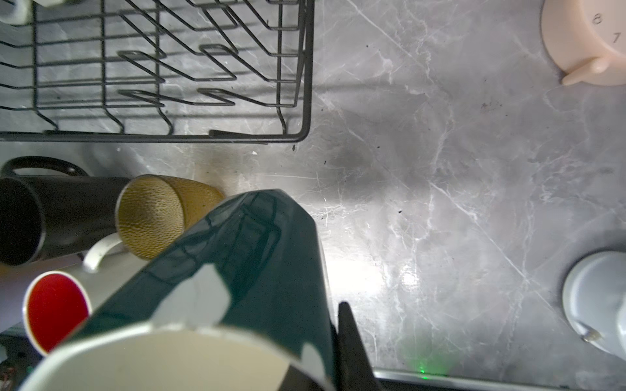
Estimate the true distance between the point at x=560, y=107 and the point at x=480, y=377. Give it in mm. 269 mm
Estimate the true distance between the point at x=182, y=21 and the point at x=456, y=251. Give it in mm. 402 mm
Give me the depth of the point at x=116, y=153. Give it in mm. 291 mm
What's the 3D distance the point at x=116, y=153 to the point at x=539, y=375? Give it in mm. 547 mm
